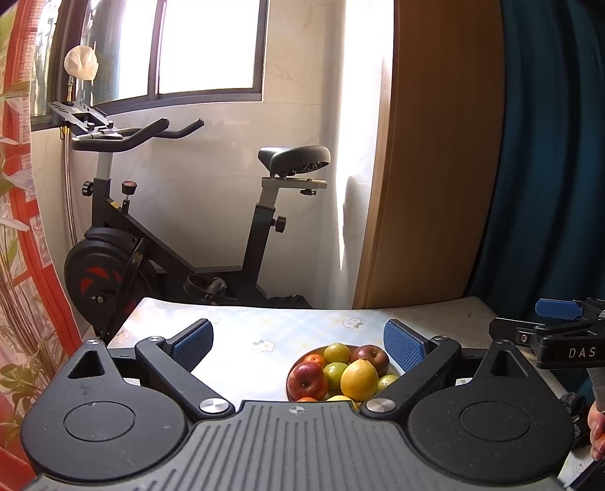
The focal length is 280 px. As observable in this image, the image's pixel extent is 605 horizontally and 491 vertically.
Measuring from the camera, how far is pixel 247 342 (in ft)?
1.696

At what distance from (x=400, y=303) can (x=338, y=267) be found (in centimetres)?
28.9

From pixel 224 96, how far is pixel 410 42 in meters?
0.821

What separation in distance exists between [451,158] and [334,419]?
0.611 meters

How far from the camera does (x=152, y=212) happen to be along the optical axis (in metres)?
1.085

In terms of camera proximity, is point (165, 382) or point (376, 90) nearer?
point (165, 382)

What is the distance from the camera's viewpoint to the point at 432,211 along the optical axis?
56.7 cm

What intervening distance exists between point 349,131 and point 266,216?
362 mm

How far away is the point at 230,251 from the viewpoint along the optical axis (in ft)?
3.936

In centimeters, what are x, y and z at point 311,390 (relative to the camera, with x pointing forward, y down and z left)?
(36.5, 19.2, -1.9)

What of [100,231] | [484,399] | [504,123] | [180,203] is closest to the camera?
[484,399]

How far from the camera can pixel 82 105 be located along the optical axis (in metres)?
0.683

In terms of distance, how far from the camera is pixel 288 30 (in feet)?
2.712

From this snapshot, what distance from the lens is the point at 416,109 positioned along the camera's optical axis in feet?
1.525

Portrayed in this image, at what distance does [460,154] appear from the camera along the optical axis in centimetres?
51.2

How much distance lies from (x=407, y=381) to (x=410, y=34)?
596 millimetres

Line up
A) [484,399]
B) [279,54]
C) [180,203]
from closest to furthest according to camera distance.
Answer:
[484,399] < [279,54] < [180,203]

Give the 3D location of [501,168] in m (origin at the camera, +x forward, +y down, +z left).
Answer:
(0.534, -0.210, -0.499)

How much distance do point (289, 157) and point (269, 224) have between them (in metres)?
0.251

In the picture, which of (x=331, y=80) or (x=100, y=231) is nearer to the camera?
(x=100, y=231)

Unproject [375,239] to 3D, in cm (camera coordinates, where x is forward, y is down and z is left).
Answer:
(58.8, -3.3, -16.6)

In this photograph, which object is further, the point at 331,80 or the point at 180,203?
the point at 180,203

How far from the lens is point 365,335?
1.796 feet
